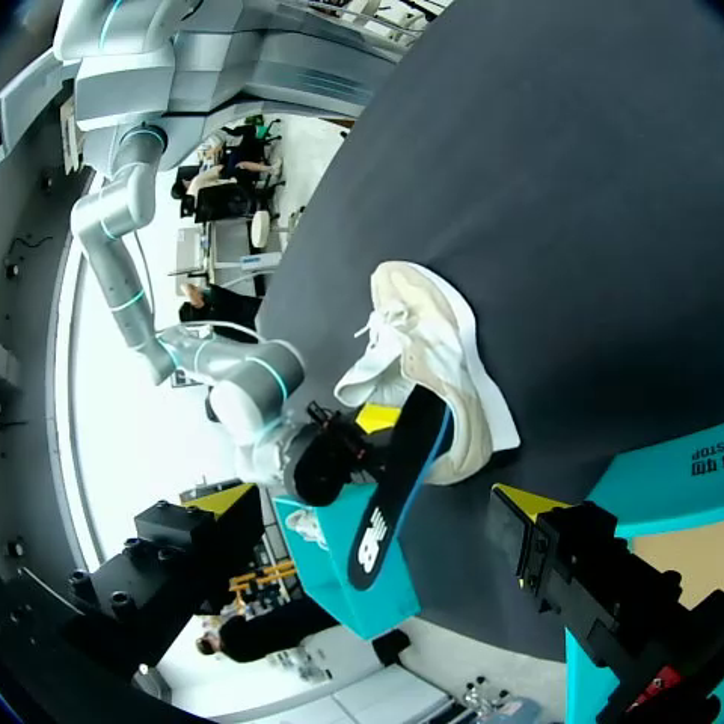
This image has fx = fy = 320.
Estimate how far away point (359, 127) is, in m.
0.48
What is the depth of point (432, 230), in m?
0.39
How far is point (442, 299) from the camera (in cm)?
33.9
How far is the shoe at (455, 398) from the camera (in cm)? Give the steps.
Real size: about 21.1 cm
Edge pixels: (370, 319), (509, 449)
Size in pixels = sqrt((509 - 370)^2 + (449 - 319)^2) = 190 px
Depth = focal length * real size / size in pixels = 320 * 21.1 / 190 = 35.5 cm
